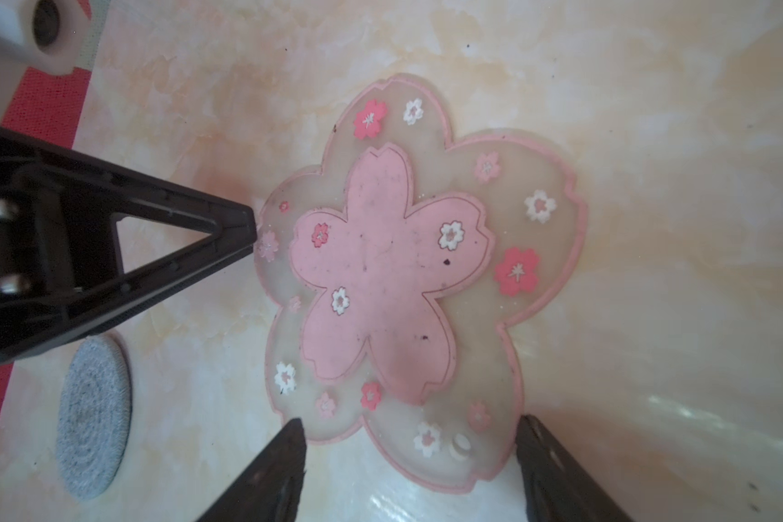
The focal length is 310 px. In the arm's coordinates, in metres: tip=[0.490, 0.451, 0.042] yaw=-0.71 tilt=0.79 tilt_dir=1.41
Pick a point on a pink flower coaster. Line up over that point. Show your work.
Pink flower coaster: at (384, 263)
Spot straight below the gripper: (432, 417)
Gap right in the image ≈ -0.020 m
Gap up in the image ≈ 0.055 m
Image right, in the arm's axes = (cos(yaw), sin(yaw)) = (cos(-0.71), sin(-0.71)) = (0.758, -0.652)
Image up, in the arm's axes = (-sin(yaw), cos(yaw)) = (0.652, 0.758)
Move = gap right · image right + gap up · image up = -0.020 · (0.758, -0.652) + 0.055 · (0.652, 0.758) = (0.021, 0.055) m
New position = tip + move = (0.490, 0.451) + (0.021, 0.055) = (0.511, 0.506) m
Distance to move = √(0.021² + 0.055²) = 0.059 m
Already lined up (within 0.02 m)? 0.059 ≥ 0.02, so no
